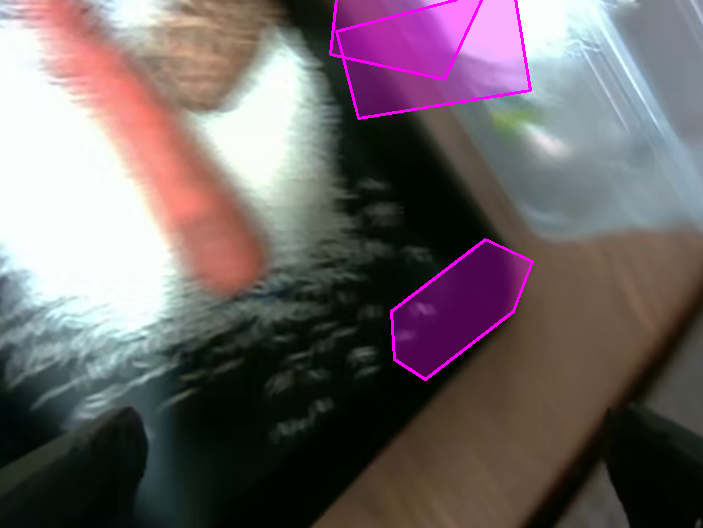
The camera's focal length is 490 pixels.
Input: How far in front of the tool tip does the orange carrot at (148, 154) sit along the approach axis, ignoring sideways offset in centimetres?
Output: 9.4
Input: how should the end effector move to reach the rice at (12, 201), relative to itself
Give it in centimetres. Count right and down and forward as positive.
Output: -12.5, -1.7, 8.7
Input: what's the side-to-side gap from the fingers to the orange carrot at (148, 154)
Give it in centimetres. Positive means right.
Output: -7.7
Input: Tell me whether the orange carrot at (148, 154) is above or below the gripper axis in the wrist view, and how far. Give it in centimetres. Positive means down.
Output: -3.1
